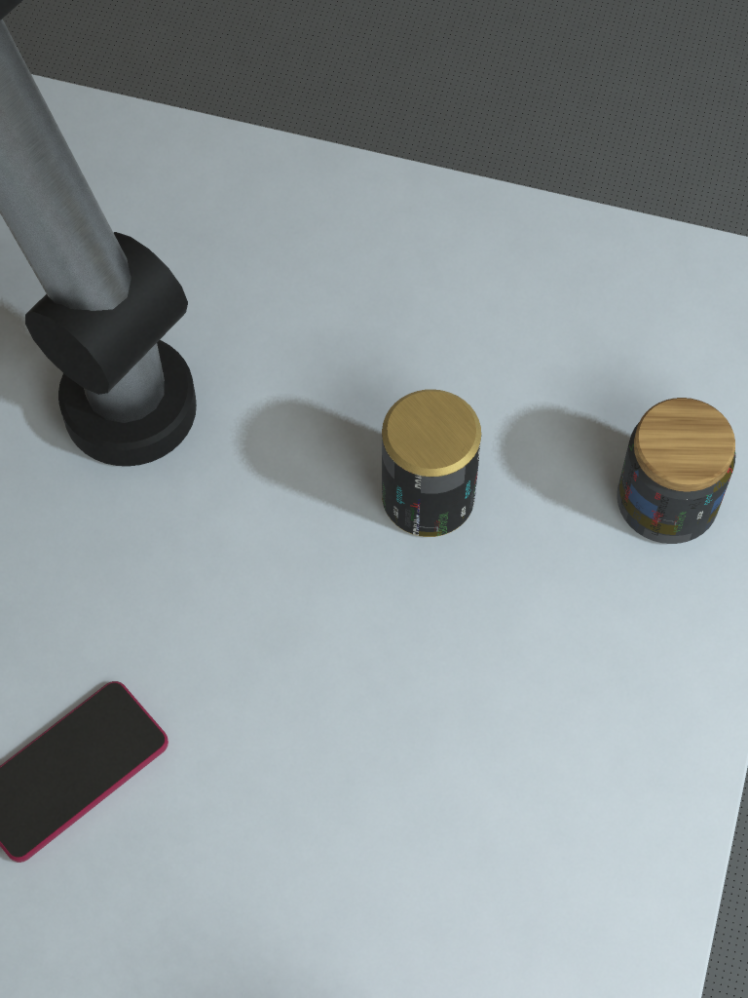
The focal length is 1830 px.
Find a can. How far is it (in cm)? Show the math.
Position in the image: (430, 462)
Edge pixels: (382, 462), (478, 462)
Size in pixels = 478 − 382 = 96 px
Real size ≈ 7.2 cm
Depth = focal length × real size ÷ size in pixels = 1830 × 7.2 ÷ 96 = 137.2 cm
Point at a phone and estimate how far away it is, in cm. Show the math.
Position in the image: (74, 768)
Edge pixels: (39, 735), (95, 805)
Size in pixels = √((95 − 39)² + (805 − 735)²) = 90 px
Real size ≈ 6.9 cm
Depth = focal length × real size ÷ size in pixels = 1830 × 6.9 ÷ 90 = 140.3 cm
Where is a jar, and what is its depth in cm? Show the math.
Position in the image: (676, 471)
Edge pixels: (626, 454), (725, 487)
Size in pixels = √((725 − 626)² + (487 − 454)²) = 104 px
Real size ≈ 7.7 cm
Depth = focal length × real size ÷ size in pixels = 1830 × 7.7 ÷ 104 = 135.5 cm
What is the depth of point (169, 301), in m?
1.35
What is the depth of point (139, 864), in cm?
131.7
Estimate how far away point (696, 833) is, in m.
1.33
